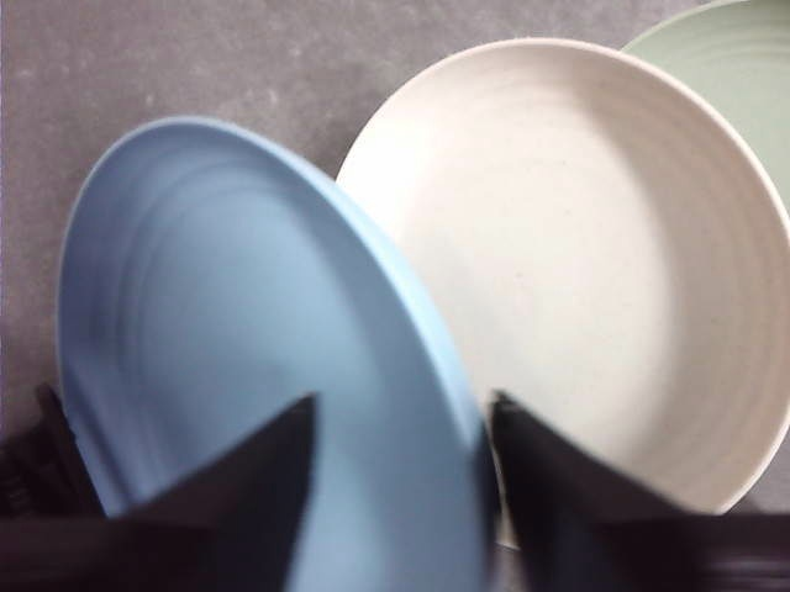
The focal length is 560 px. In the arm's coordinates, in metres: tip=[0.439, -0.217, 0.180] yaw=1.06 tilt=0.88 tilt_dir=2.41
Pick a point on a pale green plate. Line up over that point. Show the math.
Pale green plate: pixel (728, 48)
Where the gripper would land: (390, 426)
Gap right in the image ≈ 0.184 m
Gap up in the image ≈ 0.216 m
Image right, in the arm's axes = (cos(yaw), sin(yaw)) = (cos(1.06), sin(1.06)) = (0.489, 0.872)
Image up, in the arm's axes = (-sin(yaw), cos(yaw)) = (-0.872, 0.489)
Move = gap right × image right + gap up × image up = 0.184 × (0.489, 0.872) + 0.216 × (-0.872, 0.489) = (-0.098, 0.266) m
Target = tip + move = (0.439, -0.217) + (-0.098, 0.266) = (0.341, 0.049) m
Distance to move = √((-0.098)² + 0.266²) = 0.283 m
Lined up before the move (within 0.02 m)? 0.283 ≥ 0.02, so no
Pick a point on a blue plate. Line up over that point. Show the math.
Blue plate: pixel (228, 286)
Where the gripper would land: (390, 426)
Gap right in the image ≈ -0.048 m
Gap up in the image ≈ 0.049 m
Image right, in the arm's axes = (cos(yaw), sin(yaw)) = (cos(1.06), sin(1.06)) = (0.489, 0.872)
Image up, in the arm's axes = (-sin(yaw), cos(yaw)) = (-0.872, 0.489)
Move = gap right × image right + gap up × image up = -0.048 × (0.489, 0.872) + 0.049 × (-0.872, 0.489) = (-0.066, -0.018) m
Target = tip + move = (0.439, -0.217) + (-0.066, -0.018) = (0.373, -0.235) m
Distance to move = √((-0.066)² + (-0.018)²) = 0.068 m
Lined up before the move (within 0.02 m)? 0.068 ≥ 0.02, so no
